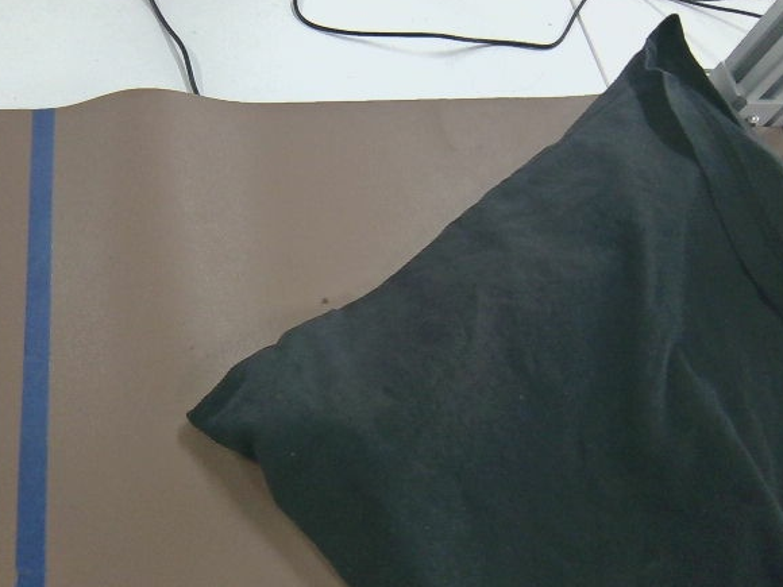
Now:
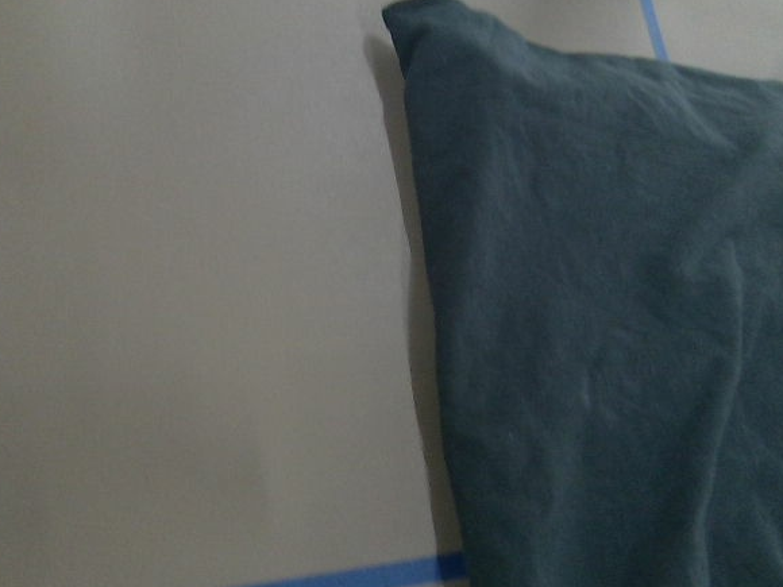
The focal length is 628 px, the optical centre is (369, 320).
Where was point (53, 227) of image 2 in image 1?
out of view
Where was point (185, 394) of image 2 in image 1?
out of view
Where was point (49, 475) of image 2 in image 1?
out of view
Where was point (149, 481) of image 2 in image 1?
out of view
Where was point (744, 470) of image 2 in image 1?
out of view
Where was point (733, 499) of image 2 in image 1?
out of view
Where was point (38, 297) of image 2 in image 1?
out of view
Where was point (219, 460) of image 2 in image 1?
out of view
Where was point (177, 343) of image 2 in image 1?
out of view
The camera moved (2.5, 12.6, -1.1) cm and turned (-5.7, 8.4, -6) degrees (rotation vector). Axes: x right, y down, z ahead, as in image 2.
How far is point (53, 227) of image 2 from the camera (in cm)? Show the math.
Same point in image 1: out of view, so can't triangulate
Depth by eye ≈ 23.0 cm
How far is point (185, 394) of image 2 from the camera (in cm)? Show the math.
Same point in image 1: out of view, so can't triangulate
Depth by eye ≈ 22.8 cm
